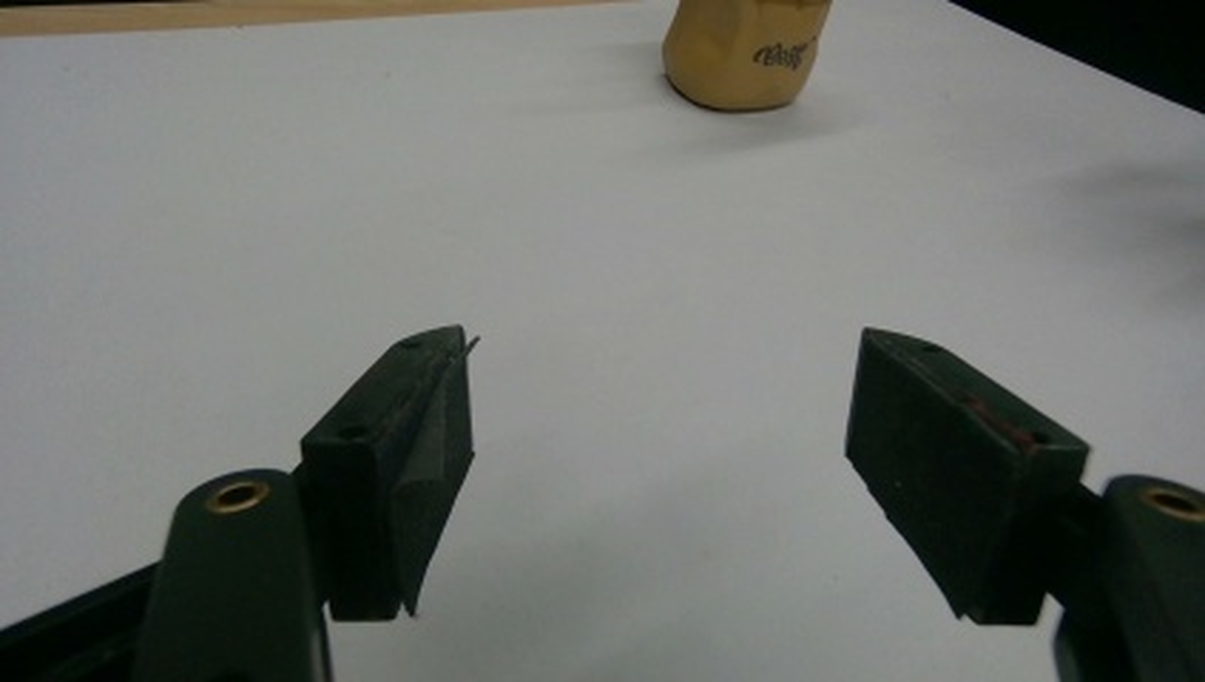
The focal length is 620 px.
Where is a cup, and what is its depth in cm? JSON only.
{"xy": [746, 49], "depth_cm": 31.8}
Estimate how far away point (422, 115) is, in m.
0.301
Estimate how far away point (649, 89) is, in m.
0.356
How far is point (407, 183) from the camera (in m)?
0.260
